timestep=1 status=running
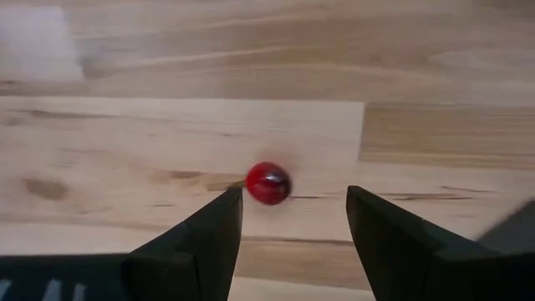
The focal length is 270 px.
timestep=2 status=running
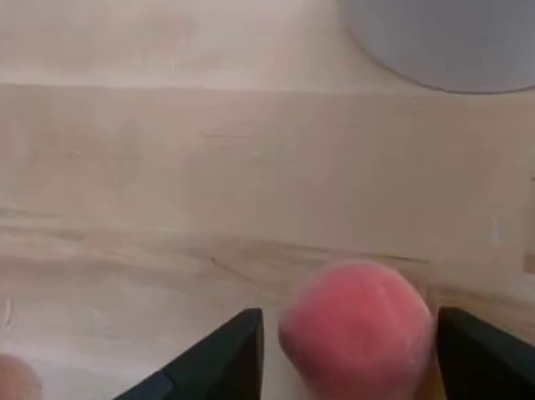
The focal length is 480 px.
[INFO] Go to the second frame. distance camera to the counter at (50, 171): 15.8 cm.
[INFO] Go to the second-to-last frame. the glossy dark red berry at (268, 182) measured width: 2.4 cm.
